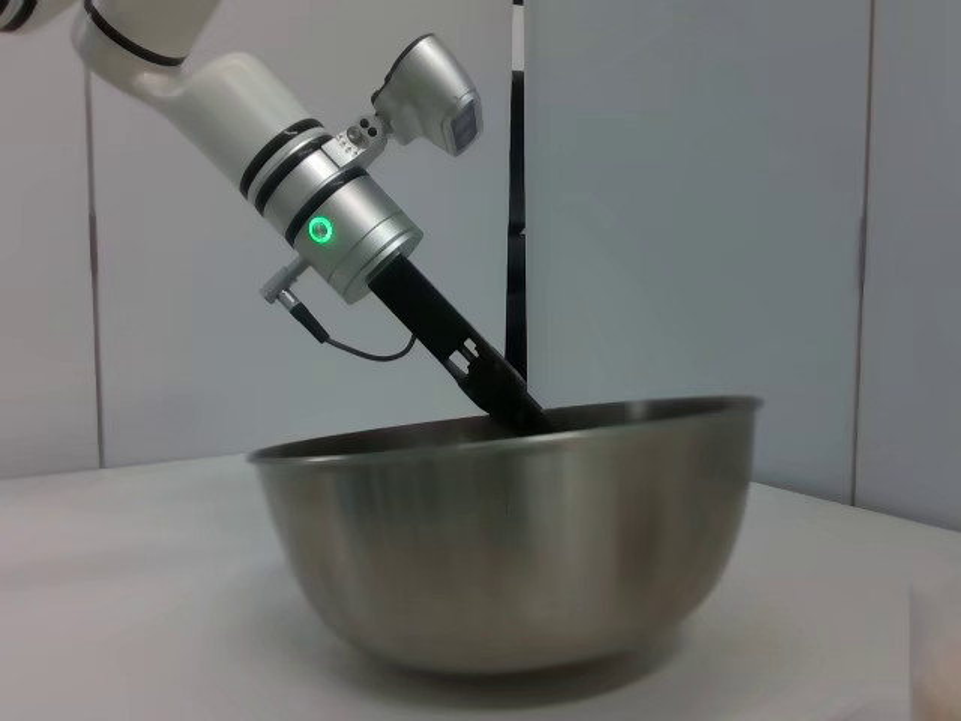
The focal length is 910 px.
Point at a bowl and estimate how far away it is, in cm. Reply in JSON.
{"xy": [458, 547], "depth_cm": 30.3}
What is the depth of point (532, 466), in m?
0.30
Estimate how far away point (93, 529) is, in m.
0.59
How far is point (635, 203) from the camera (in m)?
0.82
